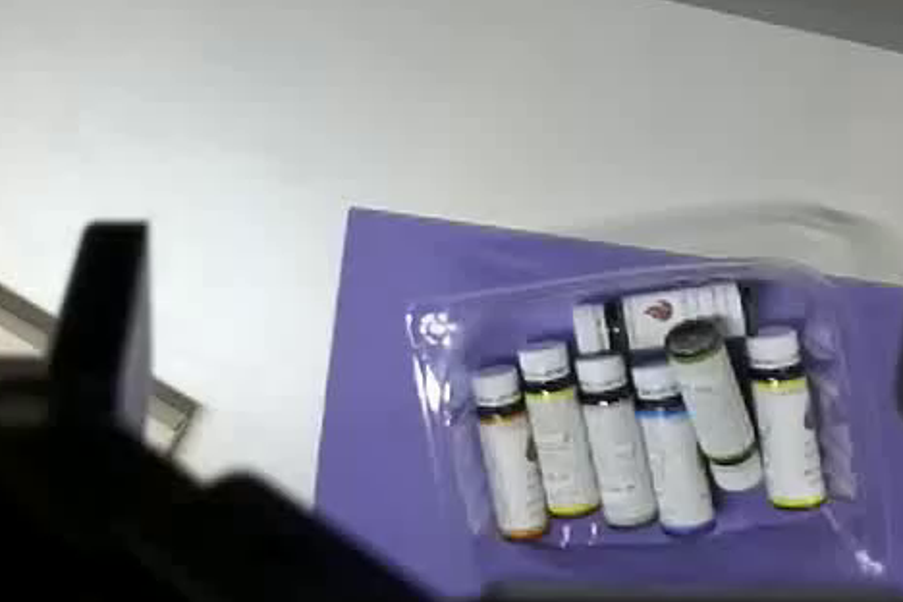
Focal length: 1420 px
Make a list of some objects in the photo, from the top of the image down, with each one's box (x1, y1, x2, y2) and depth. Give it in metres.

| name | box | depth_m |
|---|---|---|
| clear plastic tray | [407, 259, 889, 577] | 0.668 |
| small white labeled bottle | [662, 318, 762, 492] | 0.614 |
| small white labeled bottle | [747, 328, 826, 509] | 0.622 |
| small white labeled bottle | [517, 340, 600, 519] | 0.638 |
| small white labeled bottle | [575, 355, 658, 529] | 0.633 |
| small white labeled bottle | [631, 357, 716, 534] | 0.630 |
| small white labeled bottle | [473, 365, 550, 540] | 0.646 |

